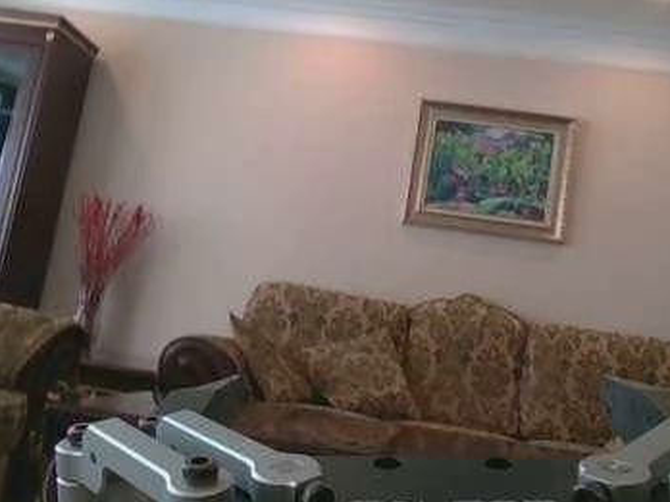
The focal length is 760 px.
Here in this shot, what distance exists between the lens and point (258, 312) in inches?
137.65

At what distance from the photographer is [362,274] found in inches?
148.74

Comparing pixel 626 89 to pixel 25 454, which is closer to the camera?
pixel 25 454

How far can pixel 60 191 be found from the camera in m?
4.008

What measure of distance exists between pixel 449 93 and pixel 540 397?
1606mm

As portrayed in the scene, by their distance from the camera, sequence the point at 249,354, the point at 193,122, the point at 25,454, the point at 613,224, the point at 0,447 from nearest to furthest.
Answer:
1. the point at 0,447
2. the point at 25,454
3. the point at 249,354
4. the point at 613,224
5. the point at 193,122

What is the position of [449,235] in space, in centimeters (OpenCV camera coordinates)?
(57.5, -7.9, 374.6)

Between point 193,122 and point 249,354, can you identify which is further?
point 193,122

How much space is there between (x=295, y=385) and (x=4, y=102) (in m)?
2.075

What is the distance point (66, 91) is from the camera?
12.870 feet

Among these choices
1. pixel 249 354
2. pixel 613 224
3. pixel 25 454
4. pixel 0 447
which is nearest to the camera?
pixel 0 447

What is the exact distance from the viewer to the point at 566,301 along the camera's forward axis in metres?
3.616

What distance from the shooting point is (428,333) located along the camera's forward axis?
3401 mm

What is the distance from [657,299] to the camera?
11.662 feet

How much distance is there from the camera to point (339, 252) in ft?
12.497

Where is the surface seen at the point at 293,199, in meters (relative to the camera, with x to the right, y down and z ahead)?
(-0.207, -0.269, 3.885)

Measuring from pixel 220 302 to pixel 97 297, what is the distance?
0.594 m

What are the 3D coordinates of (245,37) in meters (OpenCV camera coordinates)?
(-0.478, -1.155, 4.058)

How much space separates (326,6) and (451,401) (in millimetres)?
2157

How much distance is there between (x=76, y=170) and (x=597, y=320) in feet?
9.151

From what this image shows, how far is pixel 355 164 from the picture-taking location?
386.6cm

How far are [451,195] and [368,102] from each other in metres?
0.657

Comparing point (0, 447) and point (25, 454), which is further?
point (25, 454)
